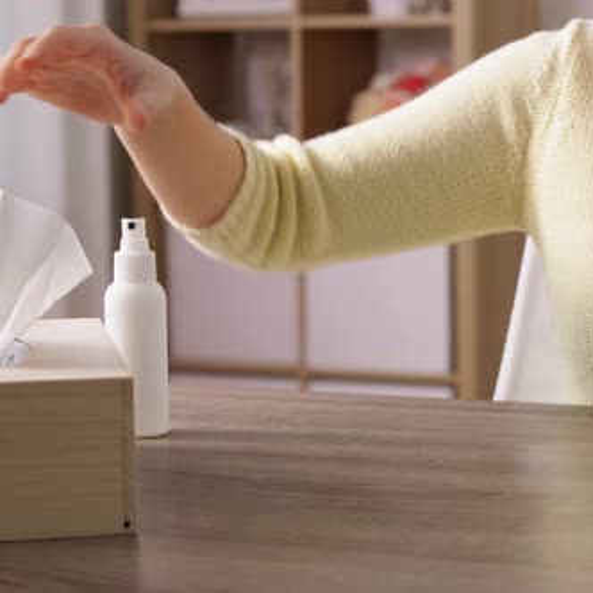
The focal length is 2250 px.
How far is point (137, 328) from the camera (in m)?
1.434
